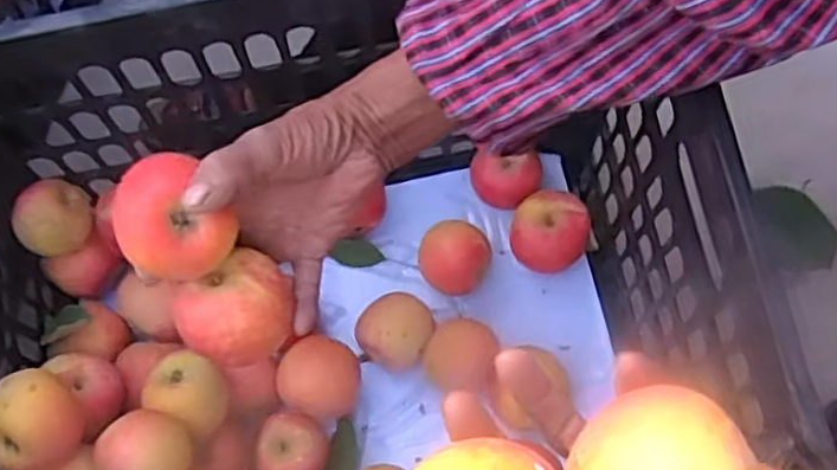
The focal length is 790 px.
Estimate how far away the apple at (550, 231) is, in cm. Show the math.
Endpoints: (549, 188), (549, 275)
True size: about 6.9 cm
Apparent size = 275 - 188 = 87 px
Depth = focal length * true size / apparent size = 790 * 6.9 / 87 = 62.7 cm
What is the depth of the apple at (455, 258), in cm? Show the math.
Endpoints: (455, 219), (455, 297)
True size: about 6.2 cm
Apparent size = 297 - 219 = 78 px
Depth = focal length * true size / apparent size = 790 * 6.2 / 78 = 62.8 cm
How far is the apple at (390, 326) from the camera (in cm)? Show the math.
Endpoints: (355, 328), (435, 328)
True size: about 6.4 cm
Apparent size = 435 - 355 = 80 px
Depth = focal length * true size / apparent size = 790 * 6.4 / 80 = 63.2 cm
